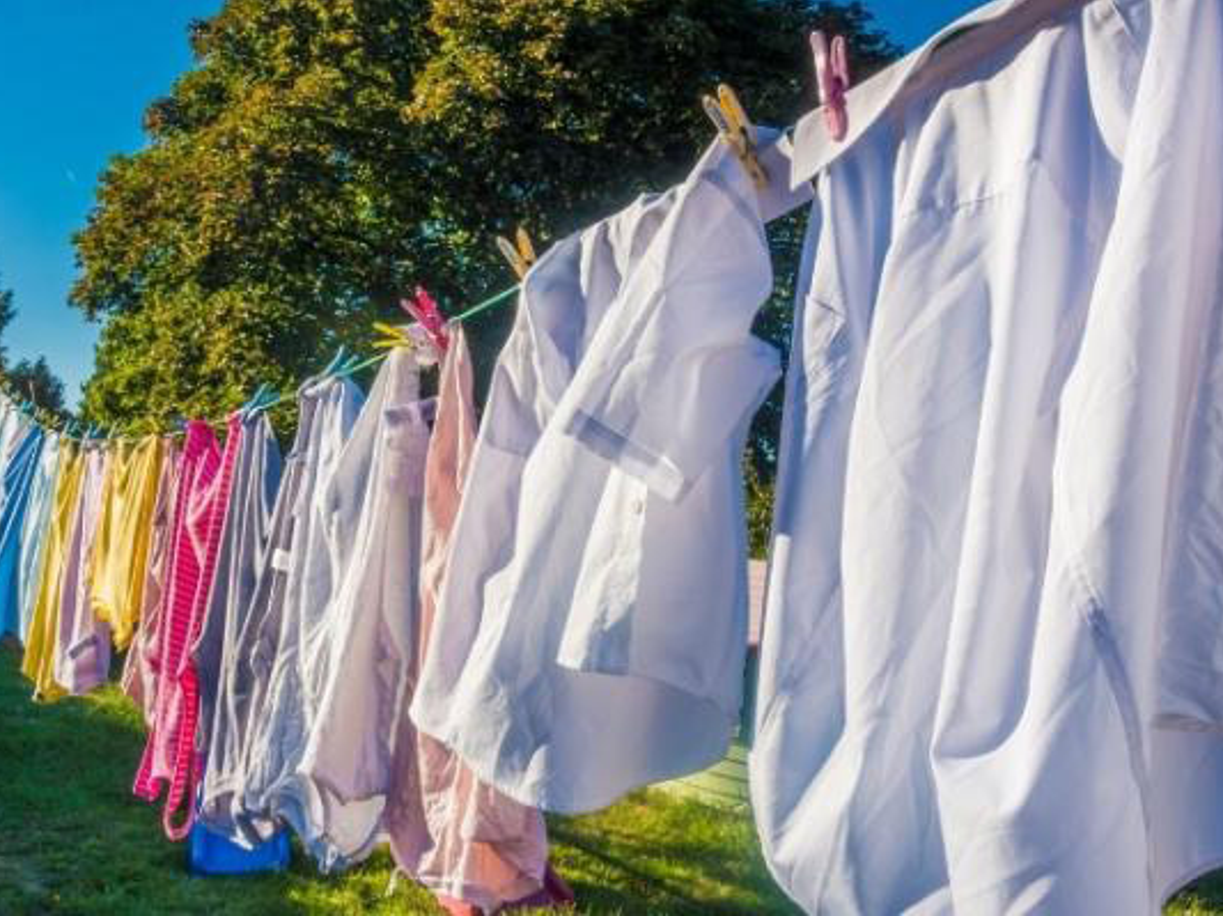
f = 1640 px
(1) For my lab report, what is the width of the shirt sleeve at (682, 338)? Answer in m. Format: JSON
Solution: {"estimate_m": 0.18}
(2) How long do you think the lilac garment at (363, 625) is? Answer in m. Format: JSON
Solution: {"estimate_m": 0.76}
(3) How long is the magenta garment at (187, 623) from one end to the other? Answer in m. Format: JSON
Solution: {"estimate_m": 0.75}
(4) The yellow garment at (53, 575) length? Answer in m. Format: JSON
Solution: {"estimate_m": 0.65}
(5) If I'm looking through this camera, how far away is the shirt sleeve at (682, 338)? Answer in m. Format: JSON
Solution: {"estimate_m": 1.64}
